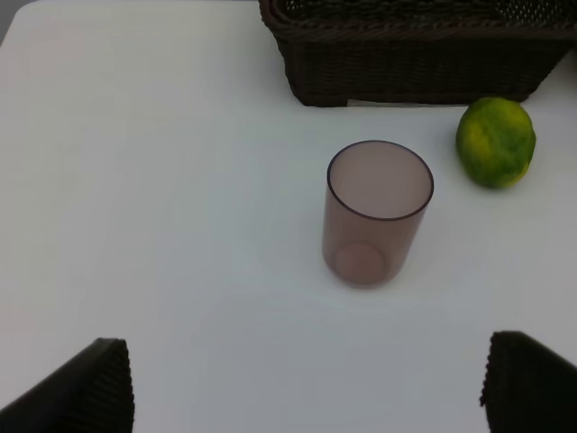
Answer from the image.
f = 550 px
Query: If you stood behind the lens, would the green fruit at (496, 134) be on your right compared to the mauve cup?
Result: Yes
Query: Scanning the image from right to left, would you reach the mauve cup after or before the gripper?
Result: Before
